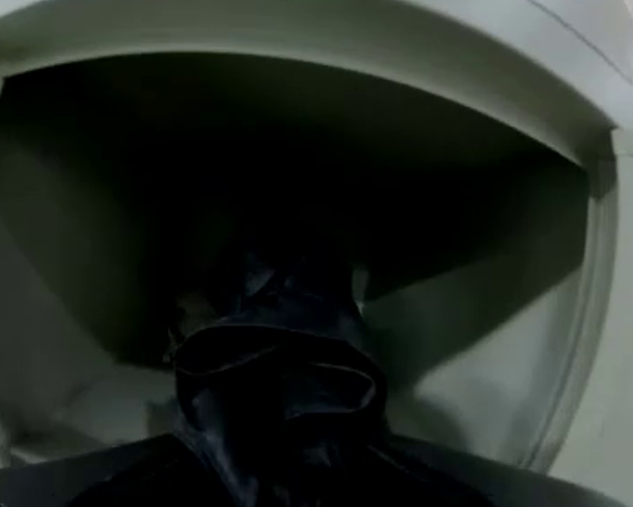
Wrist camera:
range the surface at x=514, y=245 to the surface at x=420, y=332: 14 centimeters.
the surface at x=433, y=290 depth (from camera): 26 centimeters.
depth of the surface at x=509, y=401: 14 centimeters.
